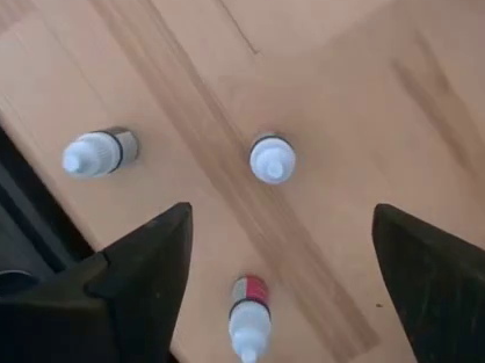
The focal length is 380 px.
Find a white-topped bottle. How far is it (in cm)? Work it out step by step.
Pixel: (105, 149)
Edges: (94, 131), (105, 174)
Size in the image = sqrt((105 - 94)^2 + (174 - 131)^2) = 44 px
Actual size ≈ 1.8 cm
Depth = focal length * actual size / size in the image = 380 * 1.8 / 44 = 15.5 cm
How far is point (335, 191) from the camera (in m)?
0.192
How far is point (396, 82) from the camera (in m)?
0.183
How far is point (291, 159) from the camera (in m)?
0.144
